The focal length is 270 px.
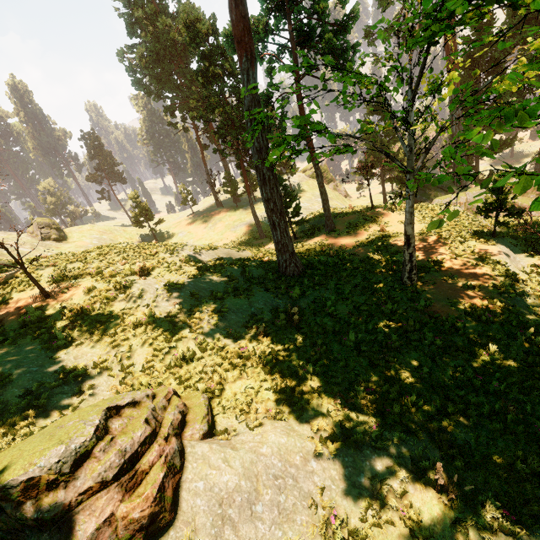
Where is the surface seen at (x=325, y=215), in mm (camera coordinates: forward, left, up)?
(22859, -4679, 4608)

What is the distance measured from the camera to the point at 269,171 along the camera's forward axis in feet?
38.7

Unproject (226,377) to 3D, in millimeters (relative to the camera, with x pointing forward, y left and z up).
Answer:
(7883, 1269, -3141)

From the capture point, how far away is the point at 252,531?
190 inches

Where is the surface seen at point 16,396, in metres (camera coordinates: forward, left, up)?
(6.78, 6.36, -3.19)

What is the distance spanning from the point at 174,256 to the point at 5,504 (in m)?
12.1

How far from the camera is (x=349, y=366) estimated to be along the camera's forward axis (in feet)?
26.6

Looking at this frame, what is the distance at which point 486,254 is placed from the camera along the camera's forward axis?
13344 millimetres

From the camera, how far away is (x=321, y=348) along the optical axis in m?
8.91

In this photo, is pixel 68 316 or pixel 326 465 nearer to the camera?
pixel 326 465

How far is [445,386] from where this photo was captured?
289 inches

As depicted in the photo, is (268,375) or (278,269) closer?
(268,375)

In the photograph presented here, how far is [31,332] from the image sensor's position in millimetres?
9062

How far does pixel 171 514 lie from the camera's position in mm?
4582

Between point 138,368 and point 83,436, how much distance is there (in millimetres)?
4105

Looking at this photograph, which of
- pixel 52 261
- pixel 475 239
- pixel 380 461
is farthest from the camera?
pixel 475 239

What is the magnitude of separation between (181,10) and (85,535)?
114 ft

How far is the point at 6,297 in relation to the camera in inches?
455

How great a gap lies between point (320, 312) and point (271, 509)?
693 centimetres

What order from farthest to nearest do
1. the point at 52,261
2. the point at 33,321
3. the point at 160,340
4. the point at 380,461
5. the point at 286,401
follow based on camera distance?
1. the point at 52,261
2. the point at 33,321
3. the point at 160,340
4. the point at 286,401
5. the point at 380,461

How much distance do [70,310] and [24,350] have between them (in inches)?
77.7

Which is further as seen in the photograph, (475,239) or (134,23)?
(134,23)

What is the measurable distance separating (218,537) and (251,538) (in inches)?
23.4
